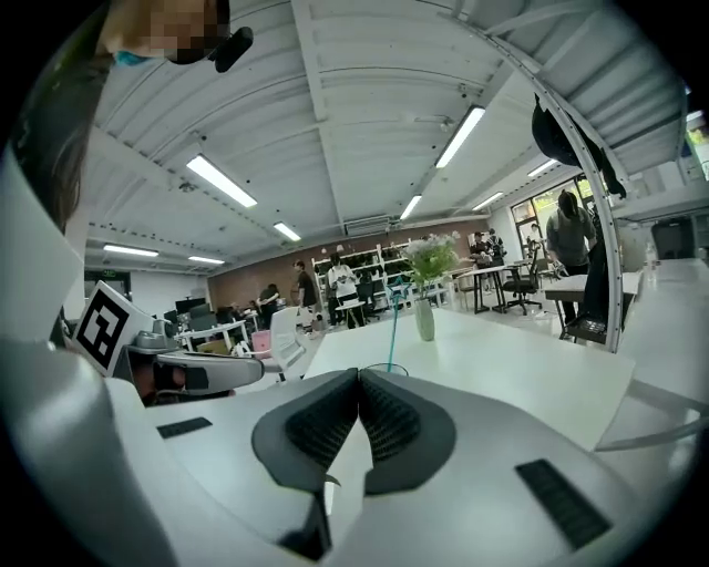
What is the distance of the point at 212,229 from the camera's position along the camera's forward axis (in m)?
3.37

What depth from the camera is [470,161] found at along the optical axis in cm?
285.9

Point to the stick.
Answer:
(391, 350)

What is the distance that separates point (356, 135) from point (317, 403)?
119.40 inches

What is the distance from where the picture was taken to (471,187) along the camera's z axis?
160.67 inches

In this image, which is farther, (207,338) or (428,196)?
(428,196)

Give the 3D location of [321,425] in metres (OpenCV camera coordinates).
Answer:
(-0.016, 0.068, 0.065)

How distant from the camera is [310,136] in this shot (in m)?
1.87

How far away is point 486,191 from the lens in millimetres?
3837

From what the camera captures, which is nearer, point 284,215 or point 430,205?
point 284,215

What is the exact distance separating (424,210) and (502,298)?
3850 mm

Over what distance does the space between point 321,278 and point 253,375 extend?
16.975 ft

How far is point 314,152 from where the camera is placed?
2201 millimetres

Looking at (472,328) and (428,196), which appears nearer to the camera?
(472,328)

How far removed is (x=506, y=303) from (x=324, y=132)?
4194mm

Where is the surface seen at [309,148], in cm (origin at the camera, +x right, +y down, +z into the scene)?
(-71.0, -207.6, 211.3)

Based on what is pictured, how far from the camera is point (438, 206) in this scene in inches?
201.24

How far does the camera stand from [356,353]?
0.57m
